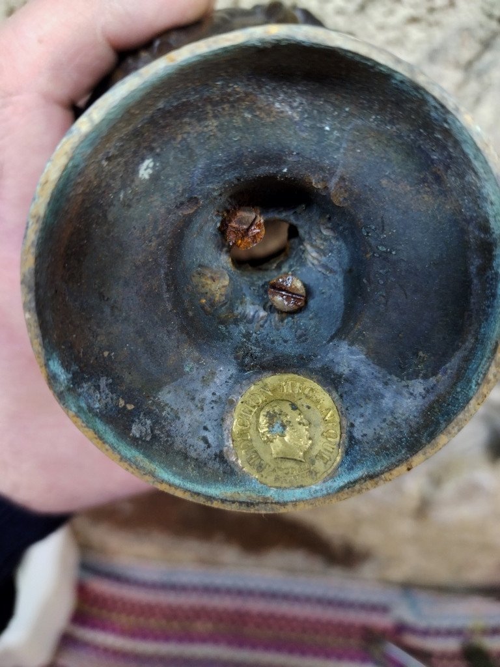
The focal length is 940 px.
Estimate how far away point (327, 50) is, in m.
0.130
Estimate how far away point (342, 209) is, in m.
0.150
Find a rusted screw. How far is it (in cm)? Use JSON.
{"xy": [243, 227], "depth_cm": 15.2}
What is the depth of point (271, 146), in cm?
14.3
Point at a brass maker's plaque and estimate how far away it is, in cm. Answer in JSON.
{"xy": [287, 431], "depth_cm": 14.9}
